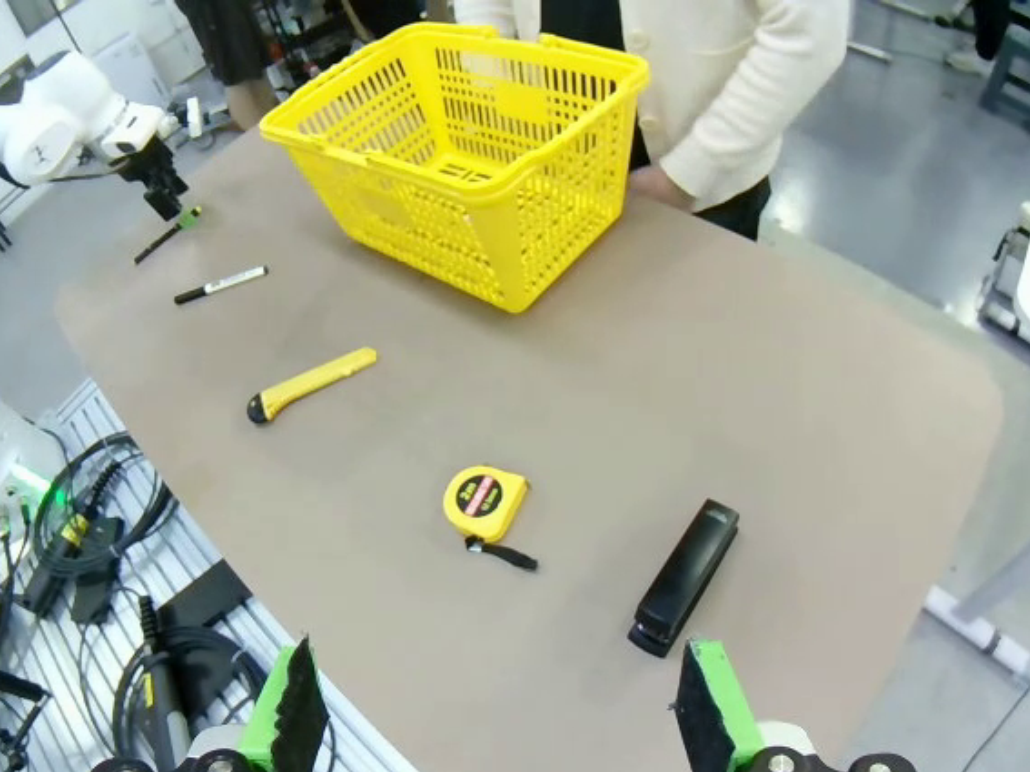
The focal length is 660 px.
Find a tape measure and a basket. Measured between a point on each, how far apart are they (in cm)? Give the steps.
Tape measure: pixel (482, 498), depth ≈ 52.9 cm
Basket: pixel (462, 149), depth ≈ 79.4 cm
Offset across the image ≈ 43.1 cm
Depth offset = 79.4 - 52.9 = 26.5 cm
Distance = √(offset across the image² + depth offset²) = √(43.1² + 26.5²) = 50.6 cm
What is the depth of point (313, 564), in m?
0.55
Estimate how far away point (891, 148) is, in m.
2.02
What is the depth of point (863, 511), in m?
0.48
